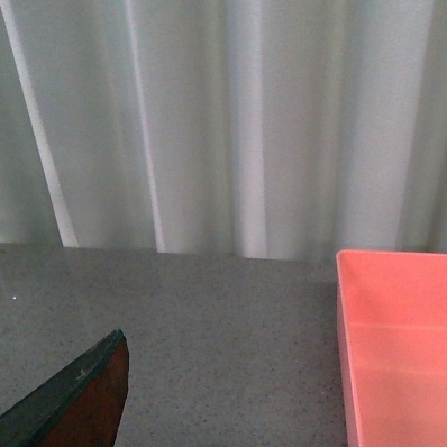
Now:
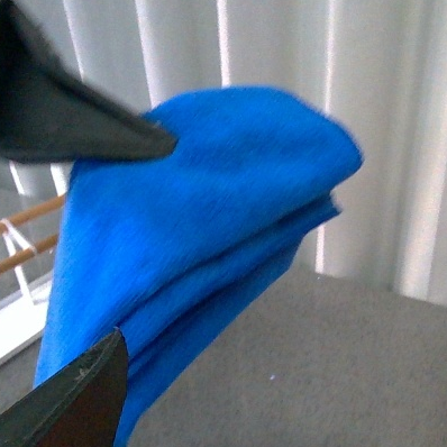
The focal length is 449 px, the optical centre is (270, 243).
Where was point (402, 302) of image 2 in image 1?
[246, 264]
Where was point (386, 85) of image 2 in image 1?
[195, 55]
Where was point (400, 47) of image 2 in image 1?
[201, 16]
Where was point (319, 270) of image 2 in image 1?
[161, 250]
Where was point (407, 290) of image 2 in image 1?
[248, 252]
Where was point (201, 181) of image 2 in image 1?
moved
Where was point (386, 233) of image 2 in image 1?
[220, 201]
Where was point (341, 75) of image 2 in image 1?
[148, 46]
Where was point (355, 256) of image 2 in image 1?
[194, 229]
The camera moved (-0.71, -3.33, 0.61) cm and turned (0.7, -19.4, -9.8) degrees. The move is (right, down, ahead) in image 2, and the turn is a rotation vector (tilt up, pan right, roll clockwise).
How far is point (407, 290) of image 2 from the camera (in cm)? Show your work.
Match in image 1: (248, 252)
Lens distortion: small
Without the rotation = (248, 252) rotated by (-0.7, 19.4, 9.8) degrees = (401, 267)
Parallax in y = 267 - 290 = -23 px
Pixels from centre = 267 - 243 = 24 px
Depth = (focal length * move down - pixels from centre * move ahead) / parallax = (449 * (-3.33) - 24 * 0.61) / (-23) = (-1495.17 - 14.64) / (-23) = -1509.81 / (-23) = 65.6 cm
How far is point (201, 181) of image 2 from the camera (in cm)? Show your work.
Match in image 1: it moved, so can't triangulate
Depth ≈ 18.7 cm
